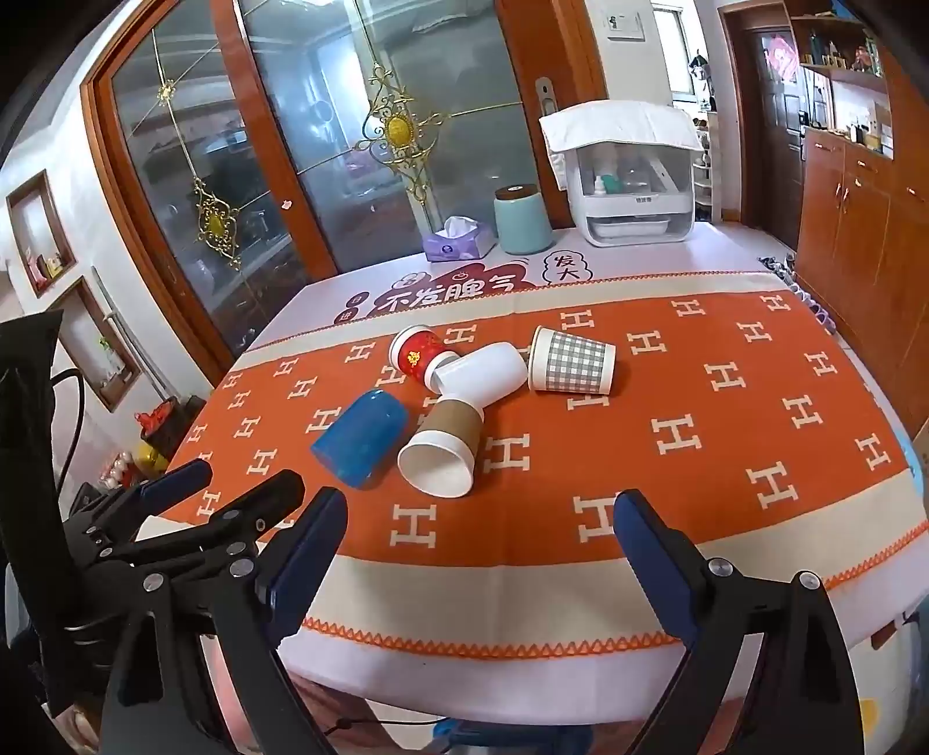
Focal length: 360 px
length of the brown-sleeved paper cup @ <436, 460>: 10.1 centimeters.
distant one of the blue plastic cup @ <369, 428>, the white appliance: The white appliance.
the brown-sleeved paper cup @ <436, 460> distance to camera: 33.9 centimeters.
